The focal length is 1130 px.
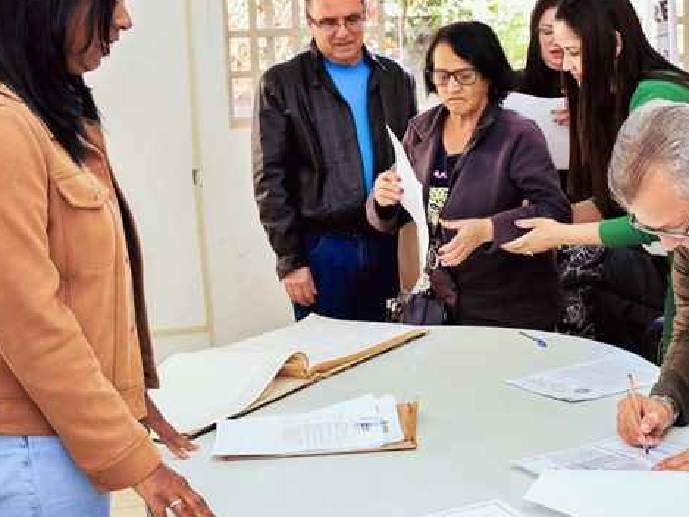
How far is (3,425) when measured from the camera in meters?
1.48

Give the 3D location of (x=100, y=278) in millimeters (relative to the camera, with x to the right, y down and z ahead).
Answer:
(-317, 26, 1506)

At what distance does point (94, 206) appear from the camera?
1483 mm

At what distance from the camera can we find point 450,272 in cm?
285

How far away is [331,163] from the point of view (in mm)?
3445

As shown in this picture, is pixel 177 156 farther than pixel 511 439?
Yes

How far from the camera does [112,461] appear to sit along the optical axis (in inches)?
58.8

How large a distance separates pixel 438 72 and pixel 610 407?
1180 millimetres

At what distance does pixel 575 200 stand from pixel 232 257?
1.72 meters

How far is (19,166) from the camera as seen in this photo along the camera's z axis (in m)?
1.38

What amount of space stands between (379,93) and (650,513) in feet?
7.15

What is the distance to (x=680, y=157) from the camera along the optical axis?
5.09 feet

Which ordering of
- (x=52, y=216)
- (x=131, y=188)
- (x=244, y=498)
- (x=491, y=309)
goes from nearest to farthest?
(x=52, y=216) → (x=244, y=498) → (x=491, y=309) → (x=131, y=188)

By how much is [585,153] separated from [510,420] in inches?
33.3

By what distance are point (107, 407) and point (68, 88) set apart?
0.42 m

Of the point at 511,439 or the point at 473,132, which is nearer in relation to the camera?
the point at 511,439

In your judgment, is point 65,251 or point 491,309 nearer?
point 65,251

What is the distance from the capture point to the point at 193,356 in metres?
2.49

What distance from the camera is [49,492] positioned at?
151 cm

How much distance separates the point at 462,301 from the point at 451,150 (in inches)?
15.9

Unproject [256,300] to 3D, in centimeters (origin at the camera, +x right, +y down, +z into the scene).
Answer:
(-34, 16, 447)

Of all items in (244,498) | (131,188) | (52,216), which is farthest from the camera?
(131,188)

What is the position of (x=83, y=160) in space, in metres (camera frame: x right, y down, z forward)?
(-0.34, -0.13, 1.52)
